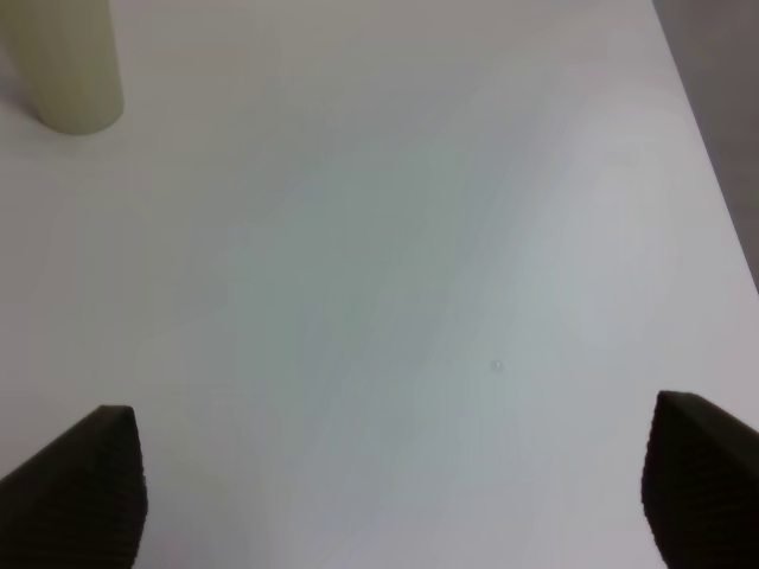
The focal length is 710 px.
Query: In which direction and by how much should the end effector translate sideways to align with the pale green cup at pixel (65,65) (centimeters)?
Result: 18.3 to the left
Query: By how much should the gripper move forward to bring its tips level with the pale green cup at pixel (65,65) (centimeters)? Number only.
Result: 33.6
